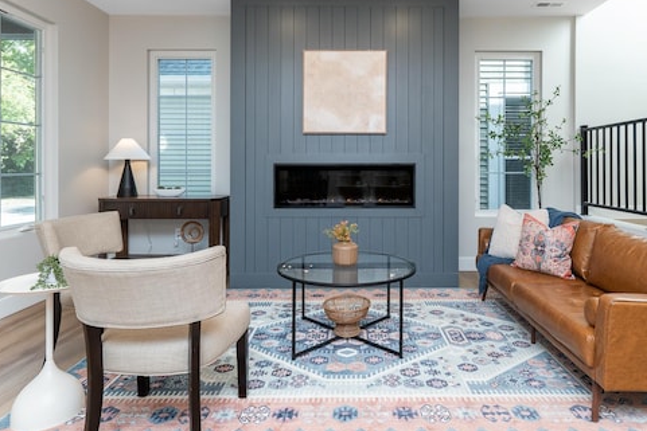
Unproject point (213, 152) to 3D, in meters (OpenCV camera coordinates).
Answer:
(-1.23, -0.72, 5.03)

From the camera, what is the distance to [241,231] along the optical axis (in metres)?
4.30

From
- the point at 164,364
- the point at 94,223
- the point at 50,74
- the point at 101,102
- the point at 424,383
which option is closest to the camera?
the point at 164,364

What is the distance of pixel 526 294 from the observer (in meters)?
2.68

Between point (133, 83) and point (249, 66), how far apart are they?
1.62m

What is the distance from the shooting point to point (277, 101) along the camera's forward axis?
4.20 m

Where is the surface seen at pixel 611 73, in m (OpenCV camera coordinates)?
(3.14, -1.55, 4.48)

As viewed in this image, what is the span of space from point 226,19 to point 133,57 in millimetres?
1110

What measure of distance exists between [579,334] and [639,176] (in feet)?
11.6

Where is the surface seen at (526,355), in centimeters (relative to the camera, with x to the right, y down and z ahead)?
(124, 85, 265)

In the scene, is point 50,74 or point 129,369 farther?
point 50,74

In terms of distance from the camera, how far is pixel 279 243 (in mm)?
4300

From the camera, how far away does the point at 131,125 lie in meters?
5.02

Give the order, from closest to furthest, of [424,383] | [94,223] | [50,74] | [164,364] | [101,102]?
[164,364] < [424,383] < [94,223] < [50,74] < [101,102]

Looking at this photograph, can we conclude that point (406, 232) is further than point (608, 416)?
Yes

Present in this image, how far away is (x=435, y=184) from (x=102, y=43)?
3844 mm

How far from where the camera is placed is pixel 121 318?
1.65 metres

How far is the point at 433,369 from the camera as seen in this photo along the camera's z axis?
249 centimetres

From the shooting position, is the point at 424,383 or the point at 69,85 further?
the point at 69,85

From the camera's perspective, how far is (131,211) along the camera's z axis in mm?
4528

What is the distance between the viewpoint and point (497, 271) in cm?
329

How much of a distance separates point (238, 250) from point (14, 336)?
5.76 feet

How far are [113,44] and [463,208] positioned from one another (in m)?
4.29
